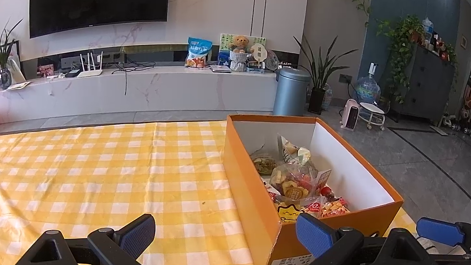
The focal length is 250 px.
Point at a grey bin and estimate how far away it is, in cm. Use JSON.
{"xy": [293, 81], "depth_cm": 161.9}
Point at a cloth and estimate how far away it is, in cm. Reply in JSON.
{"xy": [76, 181], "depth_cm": 42.1}
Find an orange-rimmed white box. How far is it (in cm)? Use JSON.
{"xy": [253, 131], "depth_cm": 49.1}
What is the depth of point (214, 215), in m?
0.397
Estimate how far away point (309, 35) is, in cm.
187.1
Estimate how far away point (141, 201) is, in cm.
40.2
